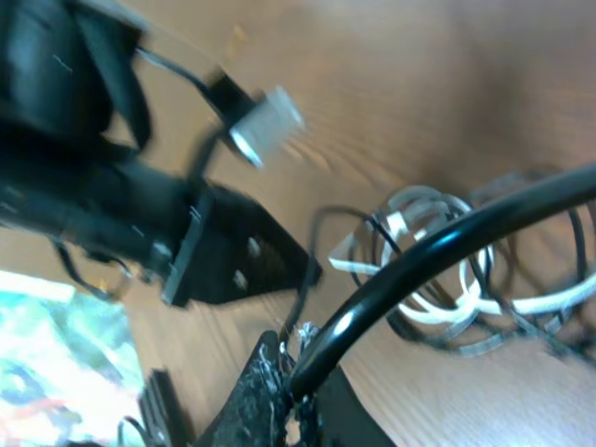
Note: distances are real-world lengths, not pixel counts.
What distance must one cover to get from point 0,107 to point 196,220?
0.10 m

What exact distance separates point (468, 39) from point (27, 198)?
369mm

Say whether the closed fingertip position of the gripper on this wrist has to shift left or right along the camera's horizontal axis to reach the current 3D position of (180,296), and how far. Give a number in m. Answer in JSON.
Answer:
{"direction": "left", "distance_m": 0.055}

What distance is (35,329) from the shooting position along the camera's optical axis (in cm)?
87.7

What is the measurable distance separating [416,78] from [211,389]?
0.43m

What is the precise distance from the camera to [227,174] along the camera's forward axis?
677 mm

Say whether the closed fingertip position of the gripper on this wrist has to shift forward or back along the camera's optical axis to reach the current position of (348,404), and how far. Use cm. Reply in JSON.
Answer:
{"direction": "back", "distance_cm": 3.5}

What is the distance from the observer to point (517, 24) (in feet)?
1.09

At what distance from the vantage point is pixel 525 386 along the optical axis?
246mm

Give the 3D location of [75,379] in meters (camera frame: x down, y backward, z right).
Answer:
(0.382, -0.962, -0.547)

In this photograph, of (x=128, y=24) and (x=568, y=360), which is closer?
(x=128, y=24)

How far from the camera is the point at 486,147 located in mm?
318

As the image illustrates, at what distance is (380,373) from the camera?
327mm

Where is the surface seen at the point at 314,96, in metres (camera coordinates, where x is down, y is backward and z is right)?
(-0.171, -0.541, 0.022)

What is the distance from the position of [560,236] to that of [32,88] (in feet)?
0.98

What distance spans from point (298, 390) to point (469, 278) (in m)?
0.26

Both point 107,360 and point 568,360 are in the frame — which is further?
point 107,360

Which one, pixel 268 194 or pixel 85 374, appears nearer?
pixel 268 194

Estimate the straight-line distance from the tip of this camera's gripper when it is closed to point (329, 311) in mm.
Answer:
304

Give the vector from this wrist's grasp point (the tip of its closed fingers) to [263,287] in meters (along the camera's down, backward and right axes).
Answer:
(0.004, -0.149, -0.017)

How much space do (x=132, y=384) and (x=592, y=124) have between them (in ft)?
3.64

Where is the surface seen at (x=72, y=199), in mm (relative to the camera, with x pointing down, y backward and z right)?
(-12, -192, -110)

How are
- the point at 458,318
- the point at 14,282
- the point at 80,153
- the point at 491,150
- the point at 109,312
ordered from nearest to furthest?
the point at 80,153, the point at 458,318, the point at 491,150, the point at 14,282, the point at 109,312

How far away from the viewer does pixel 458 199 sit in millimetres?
322

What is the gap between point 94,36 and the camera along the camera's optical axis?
0.529 ft

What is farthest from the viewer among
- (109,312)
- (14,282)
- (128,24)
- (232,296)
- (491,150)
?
(109,312)

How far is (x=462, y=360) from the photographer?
280 mm
